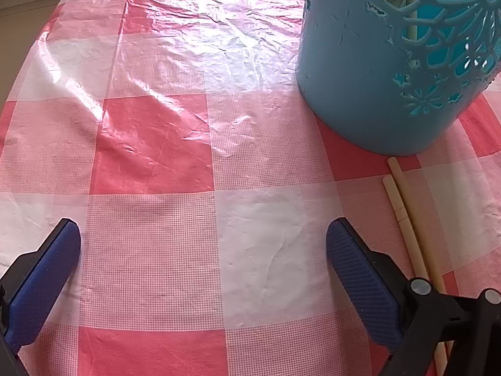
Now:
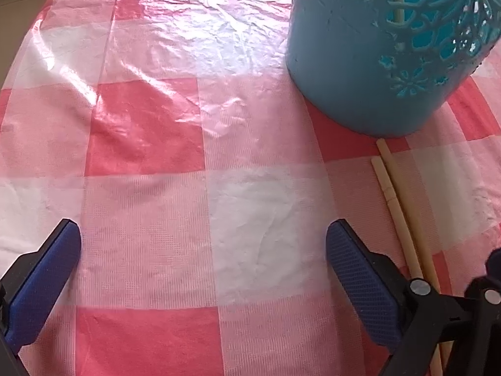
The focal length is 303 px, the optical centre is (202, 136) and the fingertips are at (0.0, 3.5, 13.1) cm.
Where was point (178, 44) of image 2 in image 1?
[186, 60]
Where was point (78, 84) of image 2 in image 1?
[84, 98]
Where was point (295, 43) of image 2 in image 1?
[306, 60]
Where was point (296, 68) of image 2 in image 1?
[307, 85]
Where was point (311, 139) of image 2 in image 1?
[322, 158]
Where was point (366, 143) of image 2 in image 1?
[378, 162]
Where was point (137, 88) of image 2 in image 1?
[144, 104]
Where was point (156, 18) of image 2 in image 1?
[165, 32]
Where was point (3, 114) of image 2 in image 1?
[7, 126]
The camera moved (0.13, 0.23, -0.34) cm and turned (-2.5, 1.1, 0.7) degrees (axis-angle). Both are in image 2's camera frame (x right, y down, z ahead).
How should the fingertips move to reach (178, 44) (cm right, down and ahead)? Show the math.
Same point in image 1: (186, 60)
Lens distortion: small
Without the rotation = (186, 60) rotated by (2.5, -1.1, -0.7) degrees = (179, 46)
Disparity in y = 46 - 44 = 2 px, too small to triangulate
Depth by eye ≈ 17.2 cm
Right of the camera ≈ -1.4 cm
Down from the camera ≈ -5.4 cm
Offset = (right, down, depth) - fingertips = (-1.4, -5.4, 17.2) - (0.0, 3.5, 13.1) = (-1.4, -8.9, 4.1) cm
Between the fingers? no
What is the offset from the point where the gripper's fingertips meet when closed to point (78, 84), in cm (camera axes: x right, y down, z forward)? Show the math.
Same point in image 1: (84, 98)
Lens distortion: small
Without the rotation = (84, 98) rotated by (2.5, -1.1, -0.7) degrees = (76, 86)
Disparity in x = 76 - 78 = -2 px, too small to triangulate
Depth by eye ≈ 15.5 cm
Right of the camera ≈ -6.8 cm
Down from the camera ≈ -2.9 cm
Offset = (right, down, depth) - fingertips = (-6.8, -2.9, 15.5) - (0.0, 3.5, 13.1) = (-6.8, -6.4, 2.4) cm
Between the fingers? no
